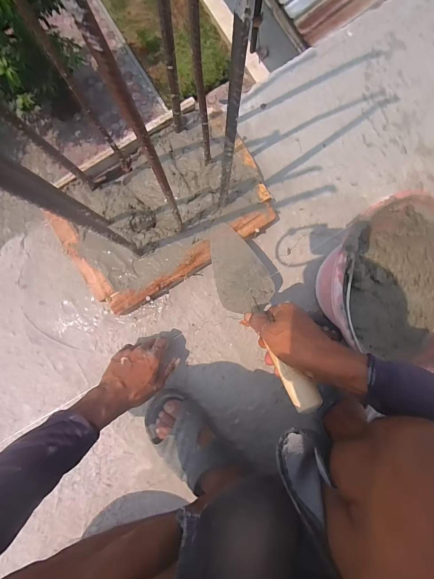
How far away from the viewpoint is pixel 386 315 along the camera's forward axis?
1.623ft

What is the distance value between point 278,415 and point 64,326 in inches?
17.54

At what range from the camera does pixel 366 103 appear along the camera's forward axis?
579mm

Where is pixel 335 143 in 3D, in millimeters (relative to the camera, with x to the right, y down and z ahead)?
(233, -288, 572)

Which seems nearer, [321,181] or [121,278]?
[121,278]

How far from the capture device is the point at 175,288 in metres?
0.56

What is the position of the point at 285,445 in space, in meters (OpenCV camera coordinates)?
(0.073, 0.167, 0.311)

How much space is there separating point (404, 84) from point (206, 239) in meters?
0.52

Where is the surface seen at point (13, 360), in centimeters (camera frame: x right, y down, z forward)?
(-39.2, 13.7, 55.8)

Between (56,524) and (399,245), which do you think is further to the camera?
(56,524)

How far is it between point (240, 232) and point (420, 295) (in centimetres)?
32.3

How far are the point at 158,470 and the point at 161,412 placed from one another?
12.7 cm

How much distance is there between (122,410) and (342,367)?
0.31 metres

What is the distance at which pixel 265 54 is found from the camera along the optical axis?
563mm

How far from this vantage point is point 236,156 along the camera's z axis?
507mm

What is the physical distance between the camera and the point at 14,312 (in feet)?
1.81

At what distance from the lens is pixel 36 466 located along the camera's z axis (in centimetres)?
31.2

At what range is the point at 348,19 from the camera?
22.60 inches

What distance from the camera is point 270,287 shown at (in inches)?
18.33

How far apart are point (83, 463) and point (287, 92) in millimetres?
827

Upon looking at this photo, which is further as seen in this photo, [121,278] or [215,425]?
[215,425]
